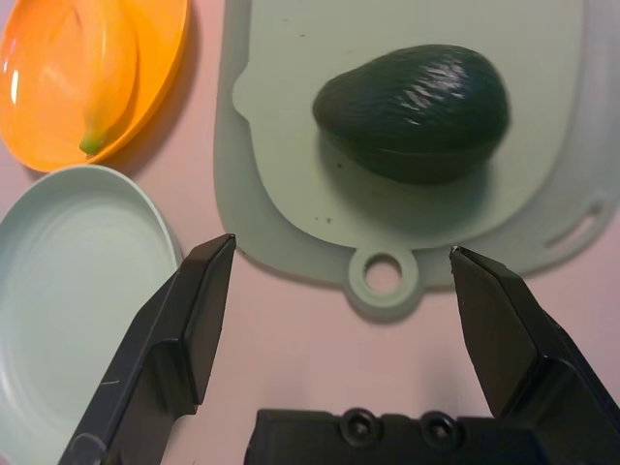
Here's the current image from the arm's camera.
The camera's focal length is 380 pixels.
Could you tell me the width of the dark green avocado at column 420, row 115? Reply in plain English.
Answer: Around 73 mm, I'd say.
